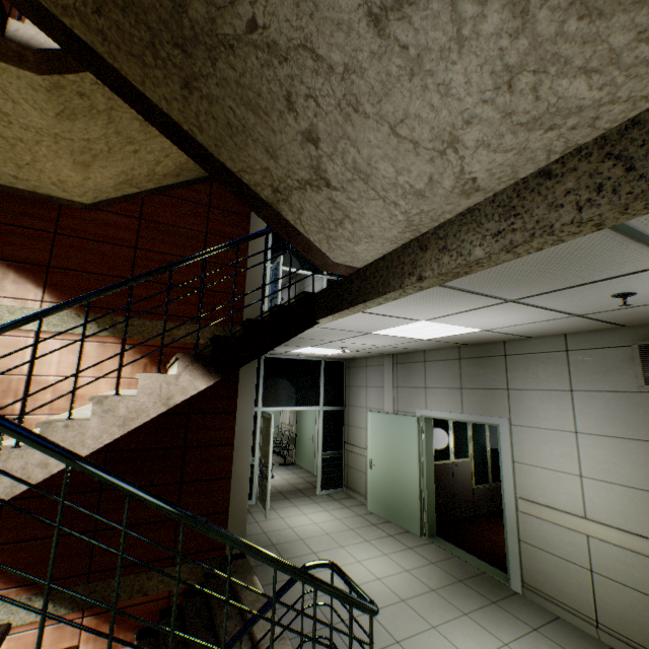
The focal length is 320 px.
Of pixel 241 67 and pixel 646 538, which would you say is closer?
pixel 241 67

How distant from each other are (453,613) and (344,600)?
2.58m

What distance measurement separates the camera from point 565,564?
3.82m

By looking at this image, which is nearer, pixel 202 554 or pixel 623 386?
pixel 623 386

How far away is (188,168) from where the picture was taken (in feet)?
16.6

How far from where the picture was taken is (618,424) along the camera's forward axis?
3.53 m

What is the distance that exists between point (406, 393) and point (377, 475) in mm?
1822

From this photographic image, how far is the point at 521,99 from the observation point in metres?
1.13

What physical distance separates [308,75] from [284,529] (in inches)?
259

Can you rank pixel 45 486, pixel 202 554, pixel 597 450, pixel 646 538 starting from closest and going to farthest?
1. pixel 646 538
2. pixel 597 450
3. pixel 45 486
4. pixel 202 554

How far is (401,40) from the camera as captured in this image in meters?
1.16

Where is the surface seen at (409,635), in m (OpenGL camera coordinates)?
(0.90, -3.29, -3.44)

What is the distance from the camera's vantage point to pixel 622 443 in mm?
3479

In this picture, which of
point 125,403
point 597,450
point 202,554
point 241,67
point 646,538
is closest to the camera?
point 241,67

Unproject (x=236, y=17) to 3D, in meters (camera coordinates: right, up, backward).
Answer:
(-0.37, 1.30, -1.38)

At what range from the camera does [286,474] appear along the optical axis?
377 inches

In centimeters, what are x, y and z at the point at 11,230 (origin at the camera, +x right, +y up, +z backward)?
(-425, 127, -441)

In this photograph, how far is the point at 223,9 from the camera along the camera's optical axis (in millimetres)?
1380

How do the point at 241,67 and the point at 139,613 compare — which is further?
the point at 139,613

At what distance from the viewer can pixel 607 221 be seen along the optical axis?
1.23 meters

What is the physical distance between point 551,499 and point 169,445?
205 inches

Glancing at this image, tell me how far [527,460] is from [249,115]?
499 centimetres

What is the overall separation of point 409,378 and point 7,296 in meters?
6.45
